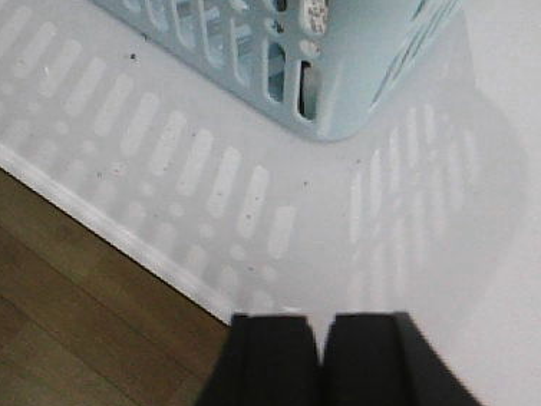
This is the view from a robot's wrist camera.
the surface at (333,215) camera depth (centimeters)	37.7
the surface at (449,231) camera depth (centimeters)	37.5
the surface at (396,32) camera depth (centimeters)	29.0
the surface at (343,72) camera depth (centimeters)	31.3
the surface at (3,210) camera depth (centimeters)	124.5
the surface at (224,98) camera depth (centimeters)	40.4
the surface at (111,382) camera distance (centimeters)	112.6
